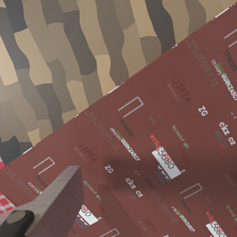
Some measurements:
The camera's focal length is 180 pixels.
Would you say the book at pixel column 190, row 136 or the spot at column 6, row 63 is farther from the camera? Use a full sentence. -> Depth comparison of the book at pixel column 190, row 136 and the spot at column 6, row 63: the farther is the spot at column 6, row 63.
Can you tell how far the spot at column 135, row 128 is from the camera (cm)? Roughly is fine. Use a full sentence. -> Seen from the camera, the spot at column 135, row 128 lies at a depth of 9 cm.
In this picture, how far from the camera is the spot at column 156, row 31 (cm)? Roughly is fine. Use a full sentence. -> The range from the camera to the spot at column 156, row 31 is 9 cm.
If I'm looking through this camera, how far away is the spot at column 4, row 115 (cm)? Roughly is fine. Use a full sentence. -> The range from the camera to the spot at column 4, row 115 is 13 cm.
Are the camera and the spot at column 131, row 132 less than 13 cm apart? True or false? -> true
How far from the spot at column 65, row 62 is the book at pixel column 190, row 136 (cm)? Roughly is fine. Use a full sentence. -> The segment joining the book at pixel column 190, row 136 and the spot at column 65, row 62 has a length of 8 cm.
